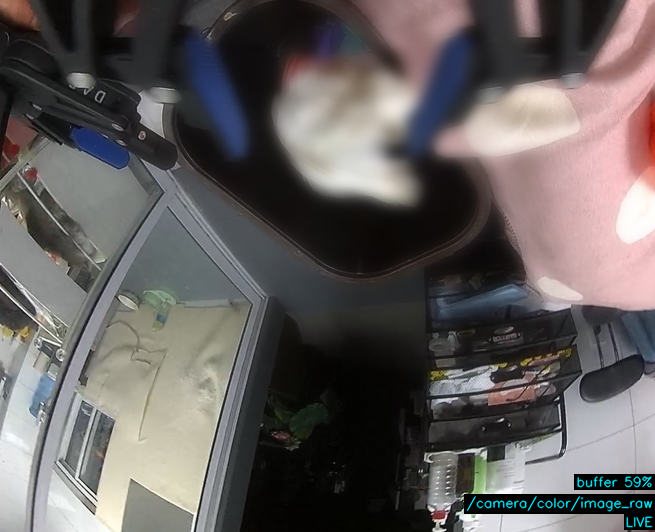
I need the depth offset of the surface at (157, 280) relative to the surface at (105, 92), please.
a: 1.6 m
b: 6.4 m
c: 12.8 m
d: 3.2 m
a
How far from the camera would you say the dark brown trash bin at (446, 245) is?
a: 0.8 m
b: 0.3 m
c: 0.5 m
b
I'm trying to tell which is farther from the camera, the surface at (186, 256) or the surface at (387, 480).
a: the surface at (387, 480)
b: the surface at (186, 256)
a
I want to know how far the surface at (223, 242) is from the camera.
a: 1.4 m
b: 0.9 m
a
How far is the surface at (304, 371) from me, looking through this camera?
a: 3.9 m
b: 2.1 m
b
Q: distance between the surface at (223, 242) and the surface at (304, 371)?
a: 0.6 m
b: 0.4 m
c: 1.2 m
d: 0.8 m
c
